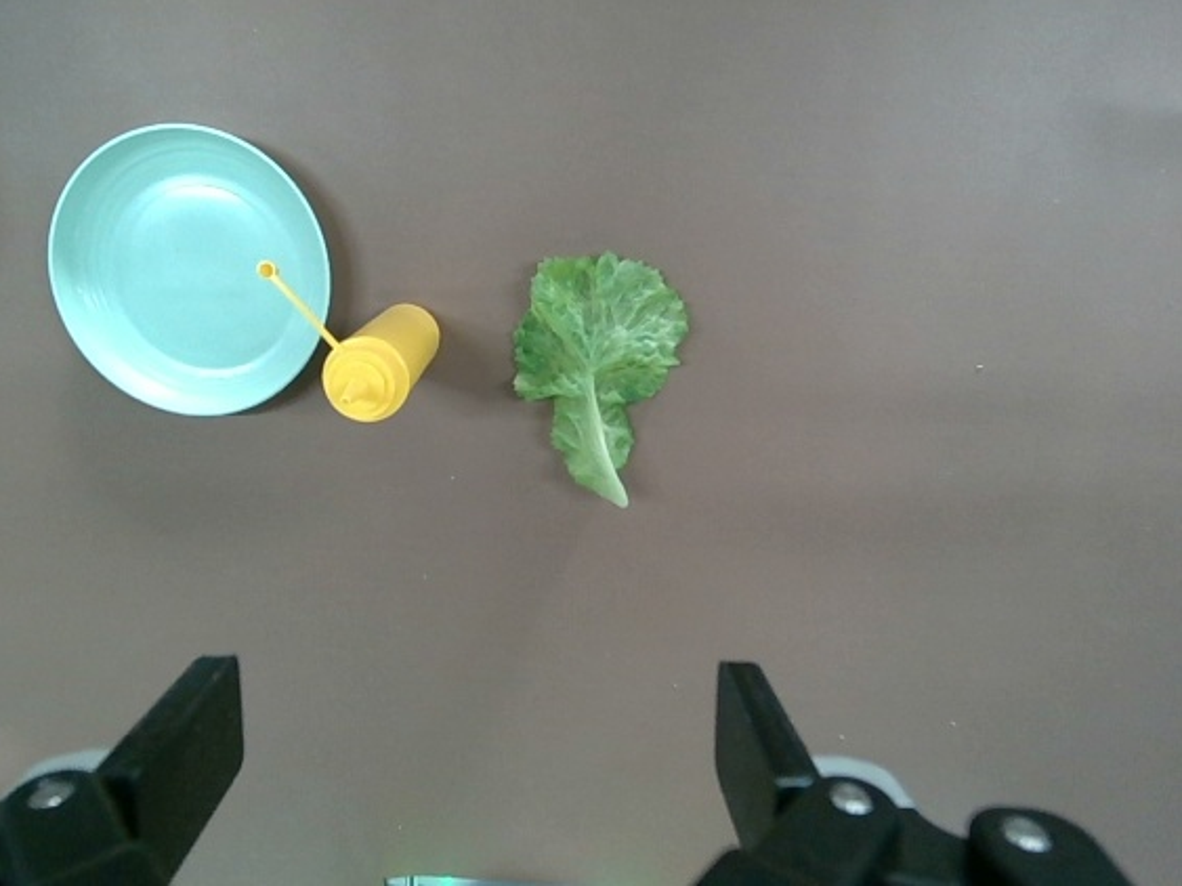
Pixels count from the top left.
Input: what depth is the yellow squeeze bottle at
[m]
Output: ~0.430 metres
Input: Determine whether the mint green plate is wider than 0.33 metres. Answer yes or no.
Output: no
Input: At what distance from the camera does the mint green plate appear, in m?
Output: ~0.571 metres
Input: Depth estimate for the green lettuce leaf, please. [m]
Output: ~0.552 metres
